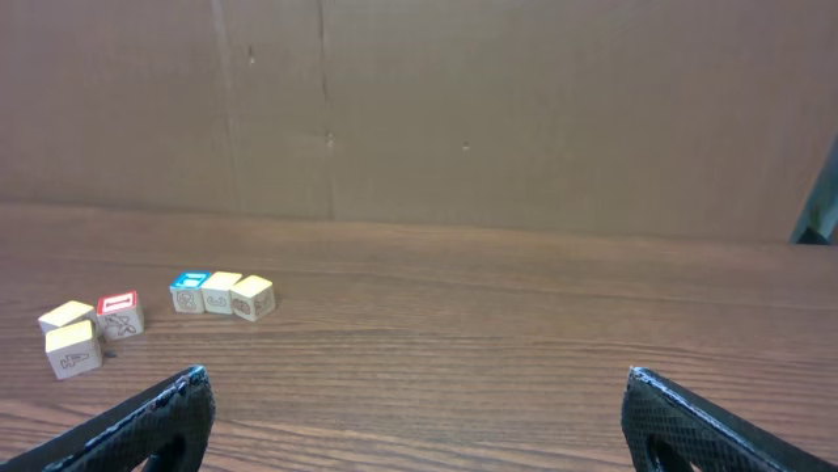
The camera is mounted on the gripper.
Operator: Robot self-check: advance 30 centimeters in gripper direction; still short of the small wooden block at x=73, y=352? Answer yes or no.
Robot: no
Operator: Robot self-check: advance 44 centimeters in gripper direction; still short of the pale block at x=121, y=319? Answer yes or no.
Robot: no
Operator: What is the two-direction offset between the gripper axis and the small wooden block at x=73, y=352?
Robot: left 27.7 centimeters; down 15.7 centimeters
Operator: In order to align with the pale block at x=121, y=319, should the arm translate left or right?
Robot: left
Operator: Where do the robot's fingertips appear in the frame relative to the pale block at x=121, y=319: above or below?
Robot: below
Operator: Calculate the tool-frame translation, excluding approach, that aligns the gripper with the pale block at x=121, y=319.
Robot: left 26.9 centimeters; down 15.8 centimeters
